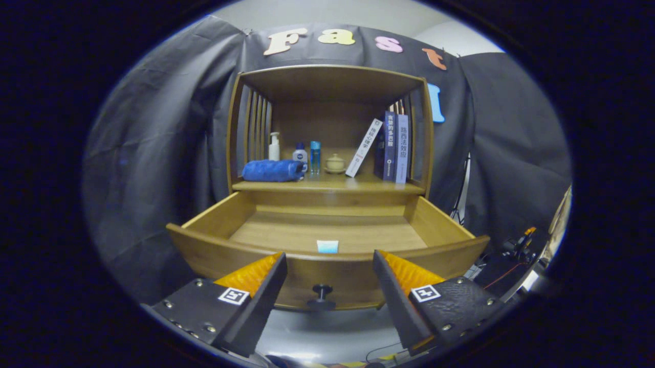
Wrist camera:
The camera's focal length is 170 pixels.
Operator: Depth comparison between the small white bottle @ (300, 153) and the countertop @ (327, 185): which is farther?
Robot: small white bottle
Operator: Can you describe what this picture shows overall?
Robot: A wooden cabinet with a shelf and a pulled-out drawer stands in front of dark cloth. The shelf holds bottles, a blue fabric item, a small lidded pot and some books. Two dark gripper fingers with orange inner parts reach in from the bottom of the view.
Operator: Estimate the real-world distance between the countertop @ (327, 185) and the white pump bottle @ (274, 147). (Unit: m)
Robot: 0.326
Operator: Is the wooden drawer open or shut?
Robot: It is open.
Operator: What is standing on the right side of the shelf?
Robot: A few books are standing there.
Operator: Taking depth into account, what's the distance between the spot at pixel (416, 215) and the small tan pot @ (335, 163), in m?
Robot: 0.360
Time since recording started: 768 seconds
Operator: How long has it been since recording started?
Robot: It has been 768 seconds since recording started.
